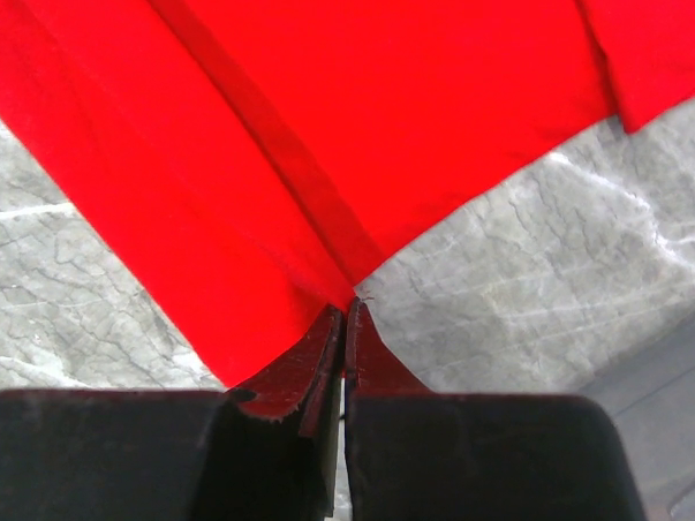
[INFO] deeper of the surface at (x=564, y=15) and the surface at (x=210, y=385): the surface at (x=210, y=385)
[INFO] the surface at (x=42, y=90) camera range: 14.4 centimetres
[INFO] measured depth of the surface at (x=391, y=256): 17.5 centimetres
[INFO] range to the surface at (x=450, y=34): 14.9 centimetres
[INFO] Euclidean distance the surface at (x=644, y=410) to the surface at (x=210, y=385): 19.9 centimetres
